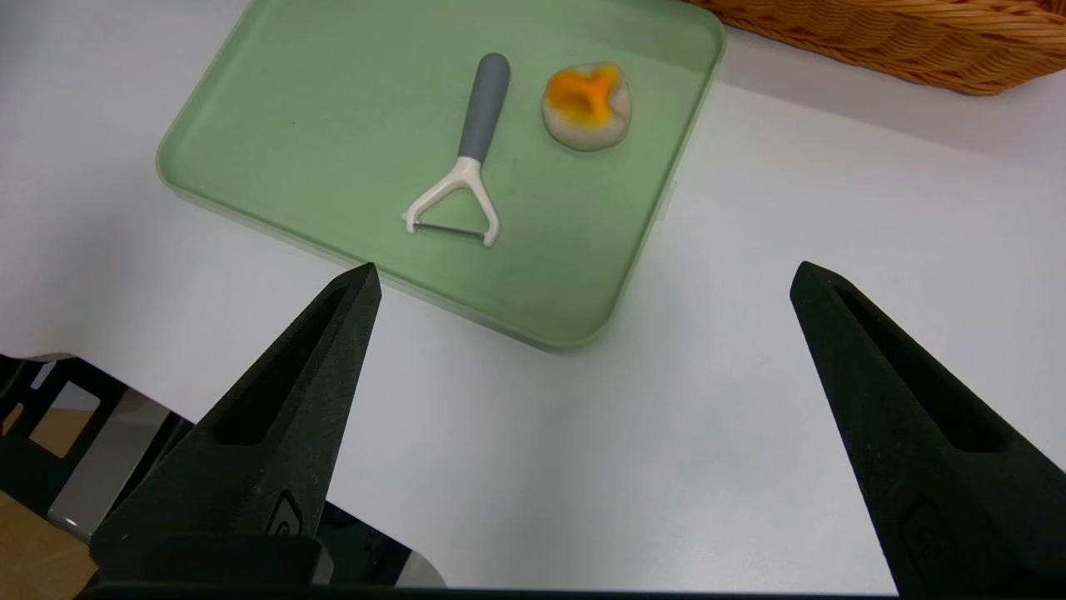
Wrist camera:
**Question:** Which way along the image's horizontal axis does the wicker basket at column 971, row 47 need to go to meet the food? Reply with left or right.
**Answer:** left

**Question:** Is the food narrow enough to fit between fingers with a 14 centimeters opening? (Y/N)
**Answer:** Y

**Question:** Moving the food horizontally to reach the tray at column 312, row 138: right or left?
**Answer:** left

